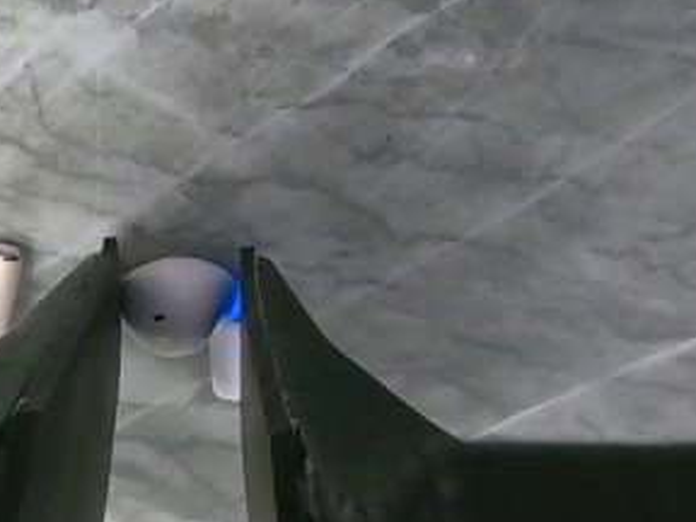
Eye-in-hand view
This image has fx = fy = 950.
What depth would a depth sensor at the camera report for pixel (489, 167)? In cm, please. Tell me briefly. It's 14.5 cm away.
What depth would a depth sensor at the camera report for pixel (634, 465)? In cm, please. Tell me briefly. It's 3.6 cm away.
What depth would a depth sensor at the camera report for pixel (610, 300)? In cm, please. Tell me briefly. It's 16.1 cm away.
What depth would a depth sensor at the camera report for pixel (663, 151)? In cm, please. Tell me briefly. It's 14.5 cm away.
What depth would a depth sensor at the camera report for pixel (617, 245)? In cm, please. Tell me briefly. It's 15.4 cm away.
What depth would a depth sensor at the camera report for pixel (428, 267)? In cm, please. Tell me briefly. It's 15.5 cm away.
